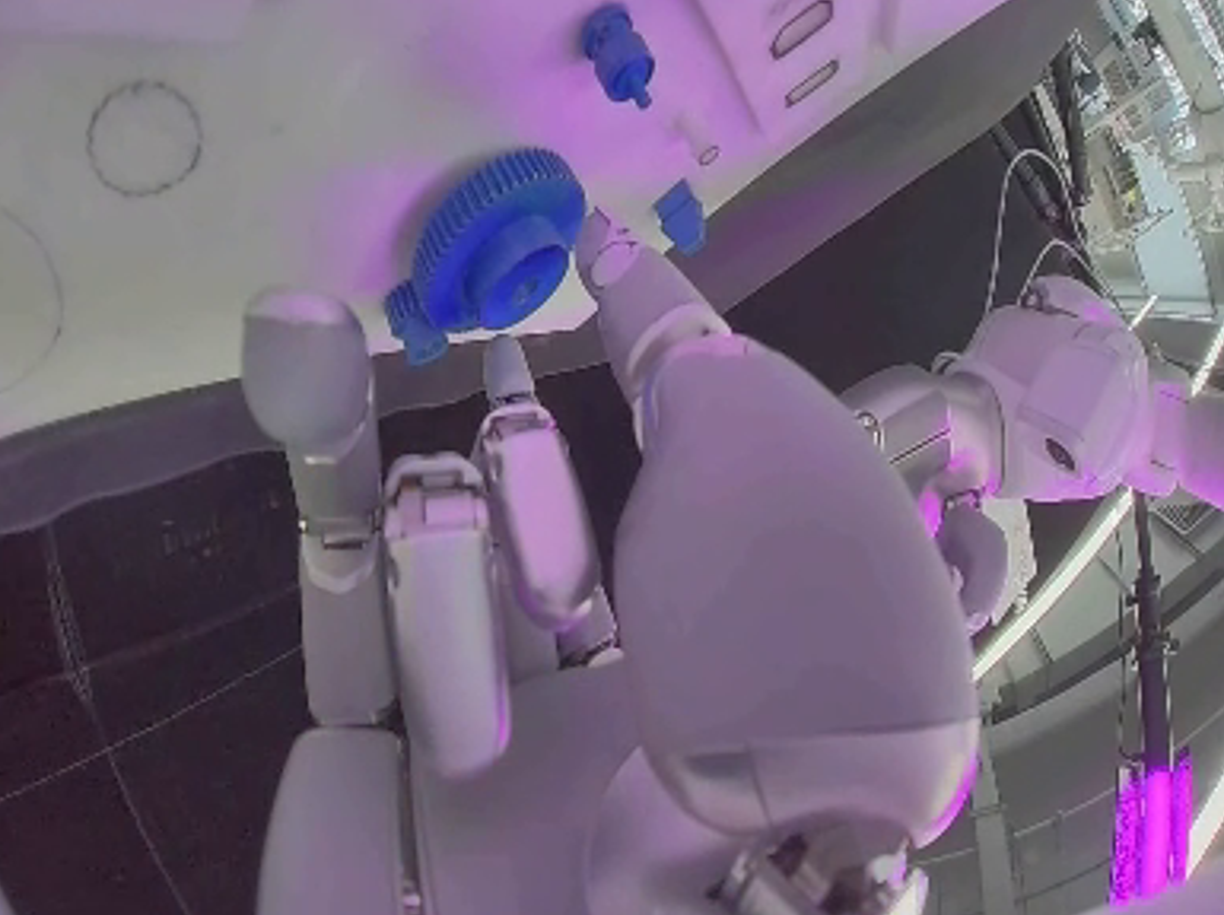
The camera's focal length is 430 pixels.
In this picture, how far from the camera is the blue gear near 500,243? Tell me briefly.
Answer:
The depth of the blue gear near 500,243 is 4.6 inches.
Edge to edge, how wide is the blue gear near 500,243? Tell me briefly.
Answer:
In reality, the blue gear near 500,243 is 2.2 inches wide.
